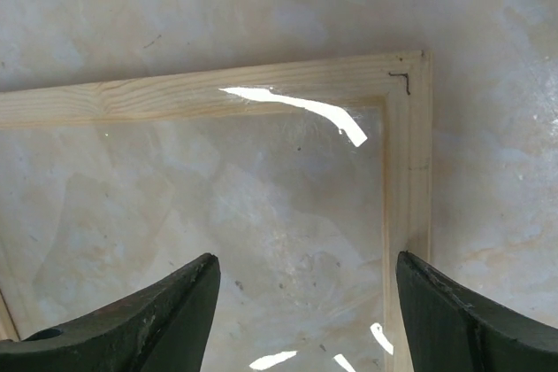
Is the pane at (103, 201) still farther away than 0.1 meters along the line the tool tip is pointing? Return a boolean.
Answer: False
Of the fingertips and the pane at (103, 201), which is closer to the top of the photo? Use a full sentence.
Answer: The pane at (103, 201) is closer to the top edge than the fingertips.
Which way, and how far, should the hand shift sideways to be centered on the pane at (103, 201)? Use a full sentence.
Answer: The left-right offset of the pane at (103, 201) with respect to the end effector is 0.122 meters left.
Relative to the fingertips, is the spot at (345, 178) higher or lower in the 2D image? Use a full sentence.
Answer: In the 2D image, the spot at (345, 178) appears higher than the fingertips.
